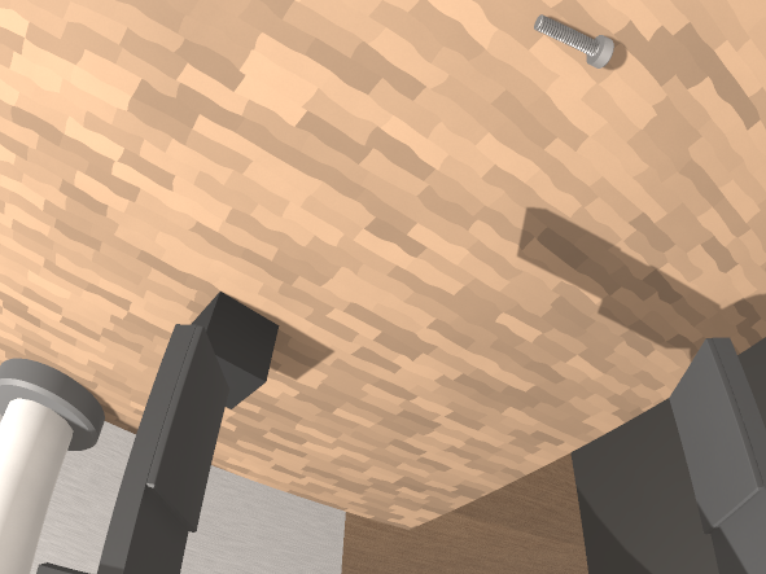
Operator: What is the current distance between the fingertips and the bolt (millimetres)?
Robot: About 115 millimeters.
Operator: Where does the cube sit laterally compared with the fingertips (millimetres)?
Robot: Left: 93 millimeters.
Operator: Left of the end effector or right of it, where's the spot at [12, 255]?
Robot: Left.
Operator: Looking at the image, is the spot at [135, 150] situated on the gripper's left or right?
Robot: Left.
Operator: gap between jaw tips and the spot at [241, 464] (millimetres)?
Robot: About 319 millimeters.
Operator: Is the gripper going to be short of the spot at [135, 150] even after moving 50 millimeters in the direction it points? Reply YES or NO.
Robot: YES.
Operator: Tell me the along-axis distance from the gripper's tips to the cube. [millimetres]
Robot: About 82 millimeters.
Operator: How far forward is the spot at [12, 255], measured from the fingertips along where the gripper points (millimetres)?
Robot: About 106 millimeters.
